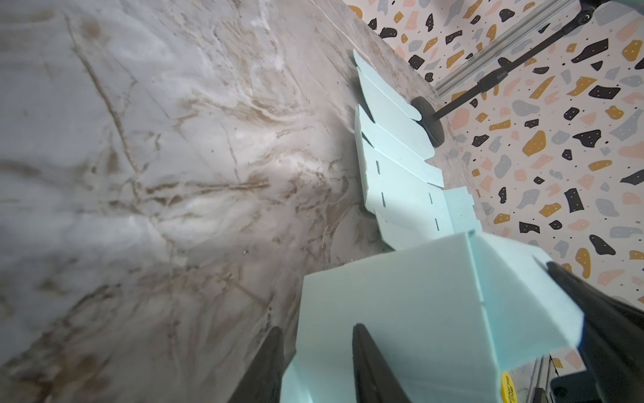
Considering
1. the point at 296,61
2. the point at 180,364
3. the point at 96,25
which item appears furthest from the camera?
the point at 296,61

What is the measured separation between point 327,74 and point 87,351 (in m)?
0.316

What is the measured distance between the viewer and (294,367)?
13.9cm

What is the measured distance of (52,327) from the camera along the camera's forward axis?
3.47 inches

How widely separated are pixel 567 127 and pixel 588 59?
146 mm

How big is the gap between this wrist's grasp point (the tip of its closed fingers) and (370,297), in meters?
0.030

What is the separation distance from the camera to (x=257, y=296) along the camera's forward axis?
144 mm

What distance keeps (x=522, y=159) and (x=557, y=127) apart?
0.094m

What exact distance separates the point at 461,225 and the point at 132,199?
43.8cm

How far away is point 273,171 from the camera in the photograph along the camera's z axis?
184mm

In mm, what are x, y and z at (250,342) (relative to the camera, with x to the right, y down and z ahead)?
(-40, 71, 132)

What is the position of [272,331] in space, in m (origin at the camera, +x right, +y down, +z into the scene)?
(-0.018, 0.045, 0.091)

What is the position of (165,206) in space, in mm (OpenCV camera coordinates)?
(-85, -3, 126)

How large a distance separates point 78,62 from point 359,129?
237 millimetres

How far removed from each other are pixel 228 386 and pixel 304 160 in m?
0.164

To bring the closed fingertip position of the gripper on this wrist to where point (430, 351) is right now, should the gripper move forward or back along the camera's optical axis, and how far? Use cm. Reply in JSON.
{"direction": "back", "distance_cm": 1.7}

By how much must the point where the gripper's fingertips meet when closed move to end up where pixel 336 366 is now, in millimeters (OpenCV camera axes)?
(10, 19, 15)

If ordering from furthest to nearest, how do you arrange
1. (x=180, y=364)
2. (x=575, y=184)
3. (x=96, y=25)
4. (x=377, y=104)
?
(x=575, y=184), (x=377, y=104), (x=96, y=25), (x=180, y=364)

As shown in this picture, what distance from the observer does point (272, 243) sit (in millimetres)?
163

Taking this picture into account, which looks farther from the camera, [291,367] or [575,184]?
[575,184]

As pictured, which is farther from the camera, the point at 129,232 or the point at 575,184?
the point at 575,184

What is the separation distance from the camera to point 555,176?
1.901ft

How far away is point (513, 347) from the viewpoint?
0.213 ft

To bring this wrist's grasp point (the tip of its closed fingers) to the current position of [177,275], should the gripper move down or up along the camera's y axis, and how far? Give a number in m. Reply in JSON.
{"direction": "up", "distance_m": 0.019}

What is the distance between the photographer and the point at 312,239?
18.8 cm

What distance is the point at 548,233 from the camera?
0.588 meters

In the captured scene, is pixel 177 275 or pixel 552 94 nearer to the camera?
pixel 177 275
